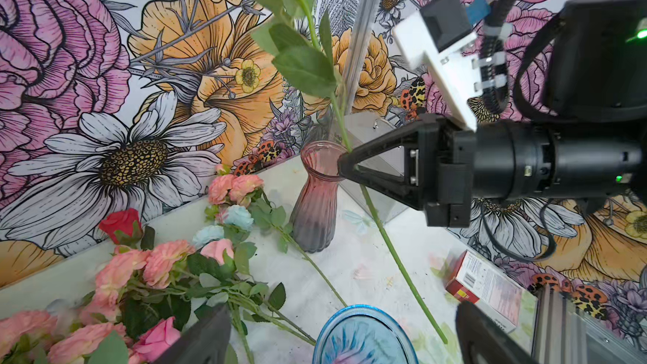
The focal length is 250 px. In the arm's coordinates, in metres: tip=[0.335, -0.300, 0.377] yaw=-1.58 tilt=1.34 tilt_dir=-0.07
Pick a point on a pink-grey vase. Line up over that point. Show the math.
Pink-grey vase: pixel (313, 200)
Going straight down, the gripper lands: below the image
Error right in the image ≈ -0.002 m
Error up in the image ≈ 0.284 m
Image right, in the arm's axes = (cos(yaw), sin(yaw)) = (cos(-1.58), sin(-1.58)) = (-0.009, -1.000)
Image up, in the arm's axes = (-sin(yaw), cos(yaw)) = (1.000, -0.009)
Move = error right × image right + error up × image up = -0.002 × (-0.009, -1.000) + 0.284 × (1.000, -0.009) = (0.284, -0.001) m
New position = tip + move = (0.335, -0.300) + (0.284, -0.001) = (0.619, -0.301) m
Distance to move = √(0.284² + (-0.001)²) = 0.284 m
Already lined up (within 0.02 m)? 0.284 ≥ 0.02, so no
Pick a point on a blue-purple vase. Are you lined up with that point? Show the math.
Blue-purple vase: pixel (367, 357)
Going straight down, the gripper lands: below the image
Error right in the image ≈ 0.075 m
Error up in the image ≈ 0.044 m
Image right, in the arm's axes = (cos(yaw), sin(yaw)) = (cos(-1.58), sin(-1.58)) = (-0.009, -1.000)
Image up, in the arm's axes = (-sin(yaw), cos(yaw)) = (1.000, -0.009)
Move = error right × image right + error up × image up = 0.075 × (-0.009, -1.000) + 0.044 × (1.000, -0.009) = (0.043, -0.075) m
New position = tip + move = (0.335, -0.300) + (0.043, -0.075) = (0.378, -0.375) m
Distance to move = √(0.043² + (-0.075)²) = 0.086 m
Lined up (within 0.02 m)? 0.086 ≥ 0.02, so no
